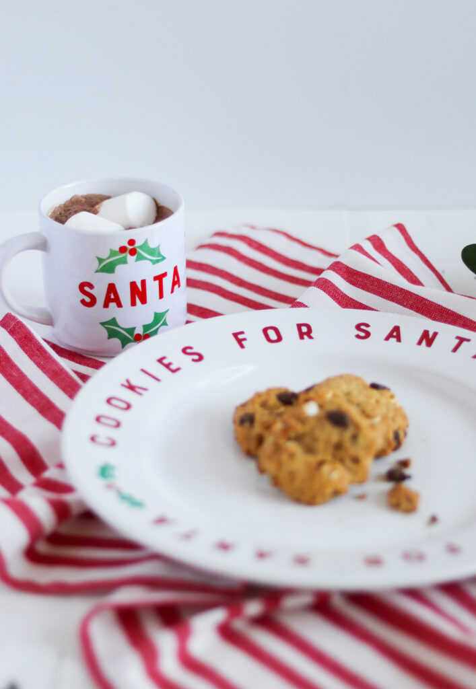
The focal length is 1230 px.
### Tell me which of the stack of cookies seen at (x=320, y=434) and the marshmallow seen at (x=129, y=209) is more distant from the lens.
The marshmallow

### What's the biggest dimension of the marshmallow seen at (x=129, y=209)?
3.4 centimeters

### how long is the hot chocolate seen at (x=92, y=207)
7.2 centimeters

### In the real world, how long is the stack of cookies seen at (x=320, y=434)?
7.7 centimeters

